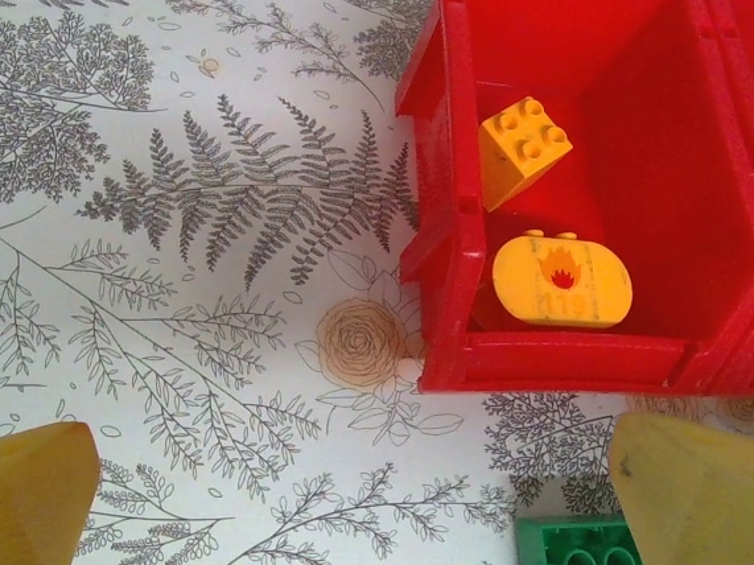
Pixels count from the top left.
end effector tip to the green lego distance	0.153 metres
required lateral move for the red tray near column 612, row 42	right
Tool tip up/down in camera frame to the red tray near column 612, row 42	up
